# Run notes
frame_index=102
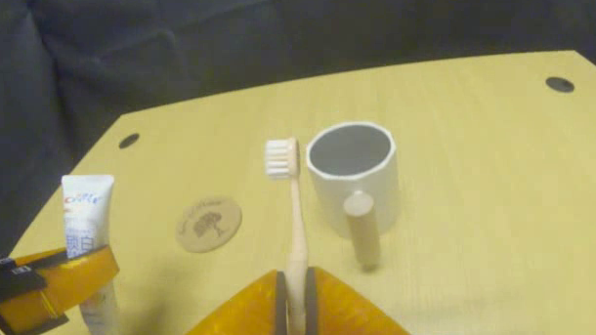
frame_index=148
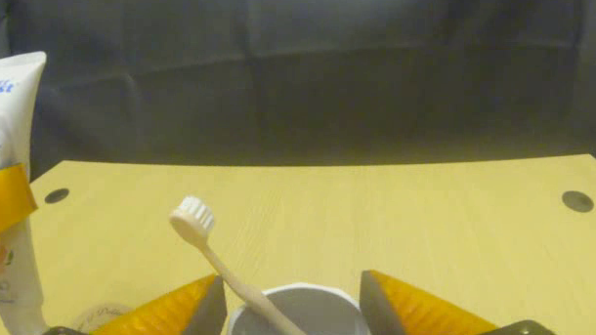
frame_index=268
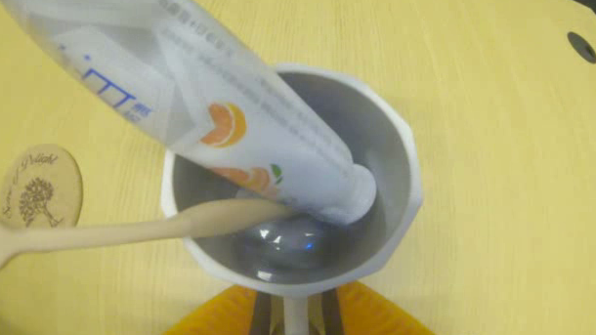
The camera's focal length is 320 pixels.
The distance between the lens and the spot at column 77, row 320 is 15.1 cm.
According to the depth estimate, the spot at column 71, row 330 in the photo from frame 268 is 14.7 cm from the camera.
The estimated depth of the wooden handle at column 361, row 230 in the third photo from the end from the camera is 21.2 cm.
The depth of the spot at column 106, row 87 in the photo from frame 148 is 63.3 cm.
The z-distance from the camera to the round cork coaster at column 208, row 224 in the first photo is 35.1 cm.
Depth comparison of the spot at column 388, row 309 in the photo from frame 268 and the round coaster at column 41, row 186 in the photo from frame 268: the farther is the round coaster at column 41, row 186 in the photo from frame 268.
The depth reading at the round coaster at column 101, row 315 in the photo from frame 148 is 22.3 cm.
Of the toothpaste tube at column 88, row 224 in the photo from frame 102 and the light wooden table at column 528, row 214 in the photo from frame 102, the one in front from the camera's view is the toothpaste tube.
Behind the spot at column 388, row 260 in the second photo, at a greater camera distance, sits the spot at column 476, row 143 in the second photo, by 22.7 cm.
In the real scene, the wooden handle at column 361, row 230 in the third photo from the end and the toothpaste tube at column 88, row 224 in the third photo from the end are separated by 19.4 cm, point to point.
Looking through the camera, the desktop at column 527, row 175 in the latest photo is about 19.9 cm away.
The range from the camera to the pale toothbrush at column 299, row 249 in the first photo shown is 14.7 cm.
